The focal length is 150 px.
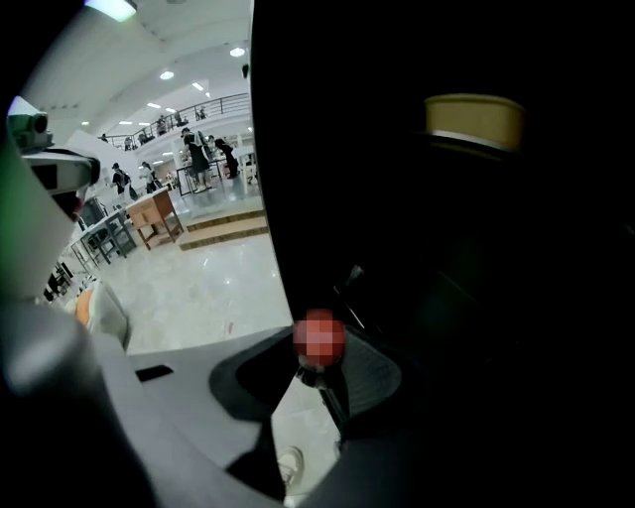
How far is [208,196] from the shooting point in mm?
2756

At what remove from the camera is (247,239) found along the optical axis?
5.690 feet

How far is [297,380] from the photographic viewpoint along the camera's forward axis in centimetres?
62.5

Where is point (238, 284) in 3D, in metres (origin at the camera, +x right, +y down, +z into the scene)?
(-0.688, 0.256, 1.155)

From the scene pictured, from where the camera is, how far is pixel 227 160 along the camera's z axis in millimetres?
4228

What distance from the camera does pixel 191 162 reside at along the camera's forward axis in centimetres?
277.0

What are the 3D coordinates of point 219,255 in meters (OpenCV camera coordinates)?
(-1.121, 0.020, 1.486)

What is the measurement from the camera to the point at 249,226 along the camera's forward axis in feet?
5.921

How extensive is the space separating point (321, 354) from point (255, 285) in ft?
3.943

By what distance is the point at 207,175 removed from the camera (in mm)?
3237

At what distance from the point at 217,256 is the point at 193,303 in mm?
633

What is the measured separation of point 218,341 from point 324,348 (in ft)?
3.448

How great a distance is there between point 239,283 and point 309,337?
50.41 inches

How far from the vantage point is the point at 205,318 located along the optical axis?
87.6 centimetres

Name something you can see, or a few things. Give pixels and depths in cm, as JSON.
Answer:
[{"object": "soda bottle", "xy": [319, 338], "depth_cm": 9.5}]

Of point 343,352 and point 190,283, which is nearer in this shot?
point 343,352

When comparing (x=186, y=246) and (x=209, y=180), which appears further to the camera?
(x=209, y=180)

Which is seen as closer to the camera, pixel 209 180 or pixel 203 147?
pixel 203 147
